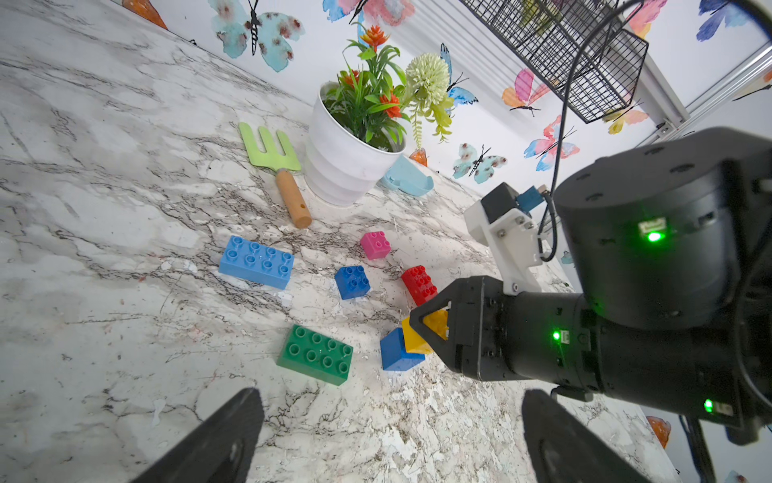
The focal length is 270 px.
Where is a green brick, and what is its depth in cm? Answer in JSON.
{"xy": [317, 356], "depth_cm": 24.8}
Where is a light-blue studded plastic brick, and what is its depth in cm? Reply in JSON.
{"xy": [253, 262], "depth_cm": 26.2}
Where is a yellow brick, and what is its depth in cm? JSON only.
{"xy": [416, 346], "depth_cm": 26.3}
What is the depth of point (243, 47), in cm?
48.1
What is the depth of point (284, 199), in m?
0.343
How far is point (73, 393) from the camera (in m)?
0.174
